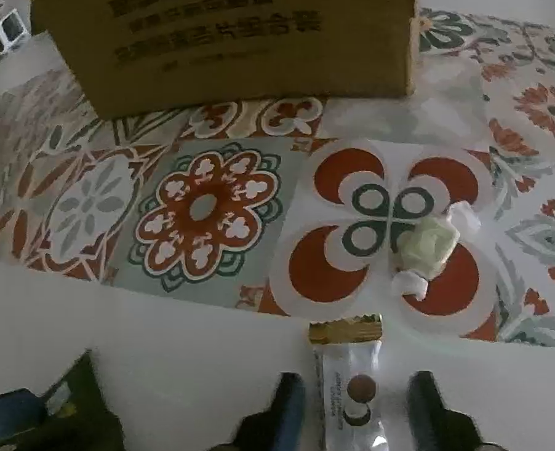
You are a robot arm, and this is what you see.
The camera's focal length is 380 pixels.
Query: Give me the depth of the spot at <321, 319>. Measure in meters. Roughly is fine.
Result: Roughly 0.14 m
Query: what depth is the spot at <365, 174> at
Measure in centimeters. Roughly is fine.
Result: Roughly 17 cm
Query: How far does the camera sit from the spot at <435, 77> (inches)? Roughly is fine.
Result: Roughly 8 in
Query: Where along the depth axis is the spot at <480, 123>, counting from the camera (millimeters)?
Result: Roughly 179 mm
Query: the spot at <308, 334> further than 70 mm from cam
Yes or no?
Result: Yes
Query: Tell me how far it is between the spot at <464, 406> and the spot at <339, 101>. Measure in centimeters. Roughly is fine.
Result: Roughly 17 cm
